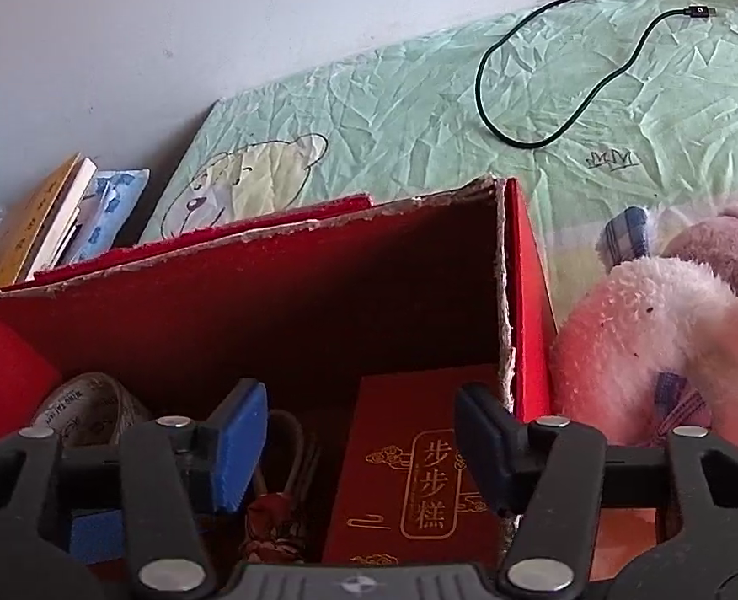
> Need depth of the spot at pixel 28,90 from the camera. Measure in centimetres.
The spot at pixel 28,90 sits about 65.8 cm away.
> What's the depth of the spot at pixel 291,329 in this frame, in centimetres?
Around 27.2 cm.
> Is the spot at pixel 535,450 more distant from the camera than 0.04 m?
Yes
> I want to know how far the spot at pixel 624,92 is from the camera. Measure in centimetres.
39.9 cm.
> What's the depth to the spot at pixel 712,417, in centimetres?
15.8 cm or so.
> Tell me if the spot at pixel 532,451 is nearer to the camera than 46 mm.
No
